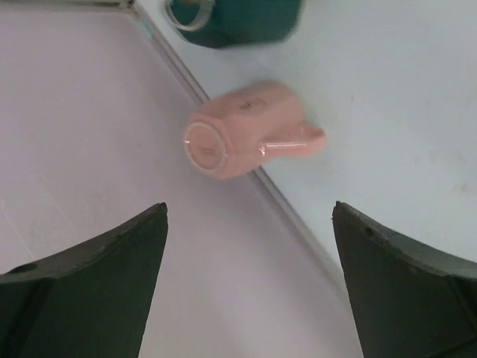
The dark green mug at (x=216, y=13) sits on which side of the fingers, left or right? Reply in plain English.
Left, judging by the image.
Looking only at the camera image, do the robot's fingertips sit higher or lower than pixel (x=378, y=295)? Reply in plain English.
In the camera image, the robot's fingertips appear higher than pixel (x=378, y=295).
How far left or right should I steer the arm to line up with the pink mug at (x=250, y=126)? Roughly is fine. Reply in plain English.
Estimate: 1 millimeter to the left.
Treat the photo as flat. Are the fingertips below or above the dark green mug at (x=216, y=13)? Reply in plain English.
In the photo, the fingertips are below the dark green mug at (x=216, y=13).
